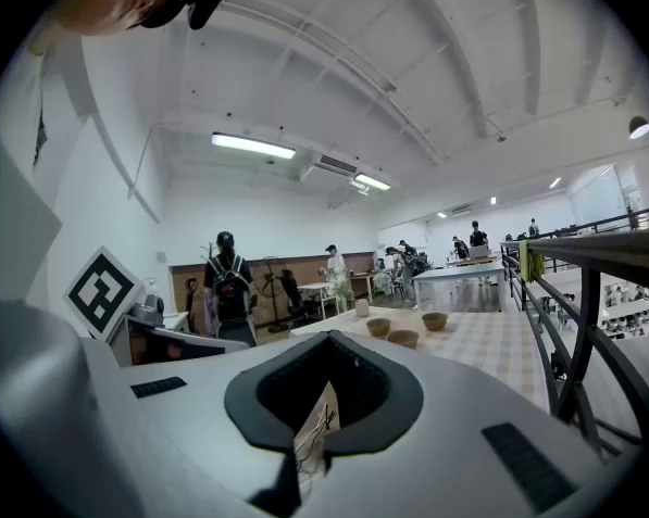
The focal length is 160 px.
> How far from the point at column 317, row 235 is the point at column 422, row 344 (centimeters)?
Approx. 354 cm
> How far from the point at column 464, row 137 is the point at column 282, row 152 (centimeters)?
Approx. 379 cm
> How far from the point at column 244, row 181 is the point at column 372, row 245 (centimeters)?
Approx. 385 cm
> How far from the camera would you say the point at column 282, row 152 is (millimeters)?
Approx. 2091 mm
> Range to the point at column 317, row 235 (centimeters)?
Approx. 388 cm
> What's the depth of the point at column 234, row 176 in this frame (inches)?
Approx. 111 in
